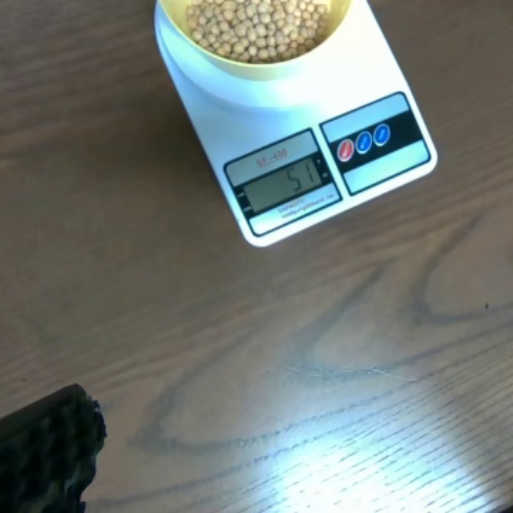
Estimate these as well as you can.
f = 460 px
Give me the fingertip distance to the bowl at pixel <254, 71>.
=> 230 mm
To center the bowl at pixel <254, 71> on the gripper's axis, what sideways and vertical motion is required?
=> 42 mm left / 51 mm up
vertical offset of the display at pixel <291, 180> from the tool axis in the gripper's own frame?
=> 22 mm down
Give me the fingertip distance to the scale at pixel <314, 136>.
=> 259 mm
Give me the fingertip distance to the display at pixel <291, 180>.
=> 245 mm
